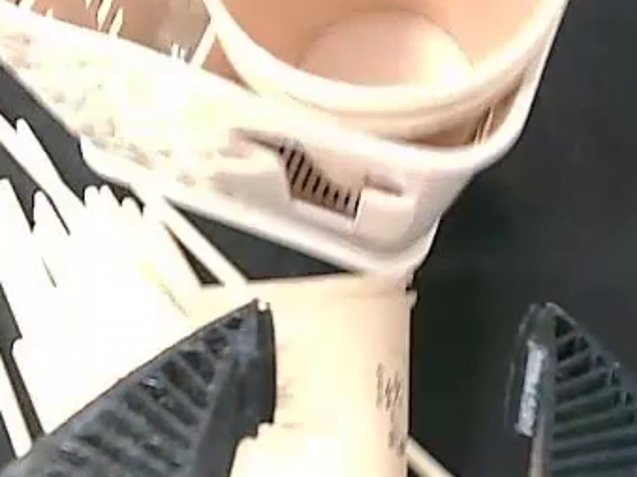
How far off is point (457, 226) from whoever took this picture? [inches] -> About 13.4 inches.
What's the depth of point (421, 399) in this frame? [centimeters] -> Somewhere near 33.1 centimeters.
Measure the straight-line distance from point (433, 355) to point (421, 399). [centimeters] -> Best guess: 1.7 centimeters.
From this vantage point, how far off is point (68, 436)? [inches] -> Looks like 4.0 inches.
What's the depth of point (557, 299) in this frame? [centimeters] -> That's 33.3 centimeters.
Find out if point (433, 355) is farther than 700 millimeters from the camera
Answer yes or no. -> No.
